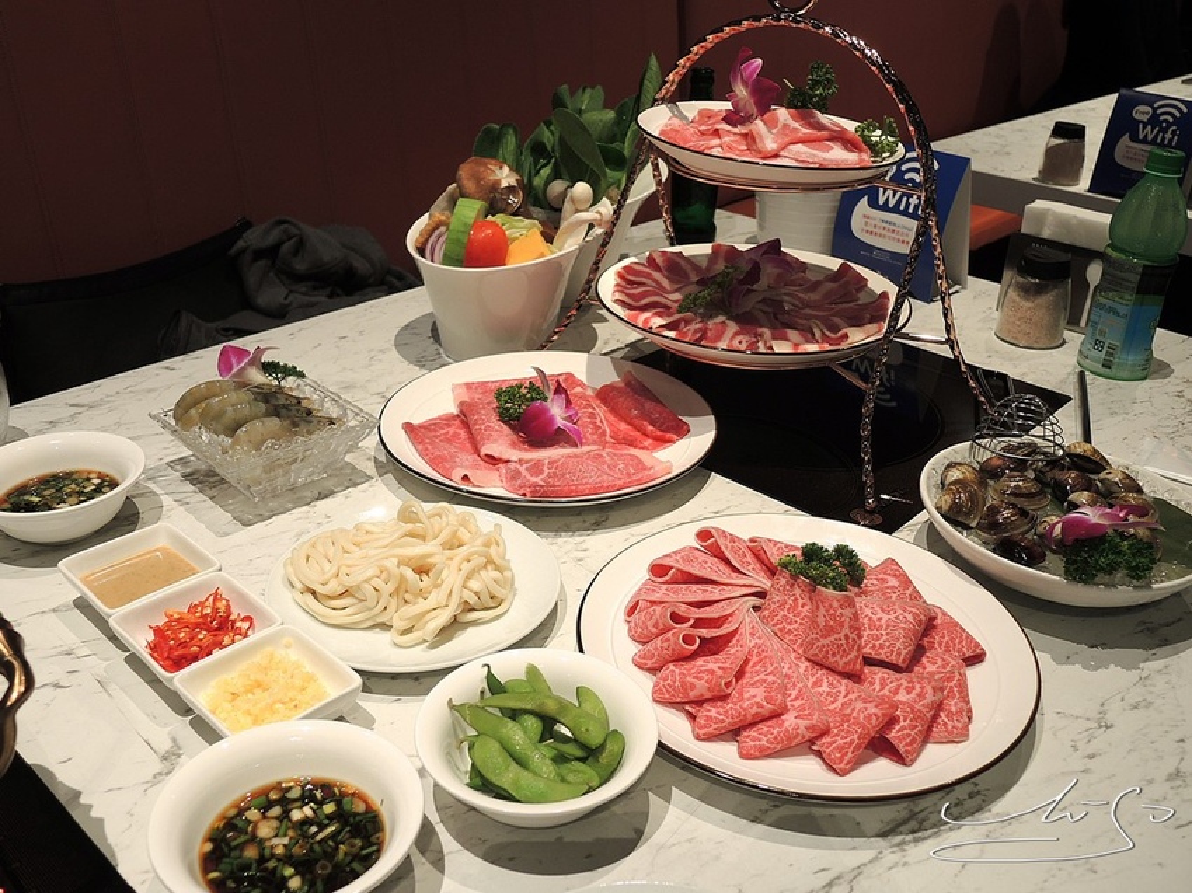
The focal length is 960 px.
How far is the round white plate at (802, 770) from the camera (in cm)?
60.1
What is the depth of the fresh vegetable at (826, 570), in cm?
61.5
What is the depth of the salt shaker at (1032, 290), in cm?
110.4
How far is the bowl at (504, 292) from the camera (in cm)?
103.3
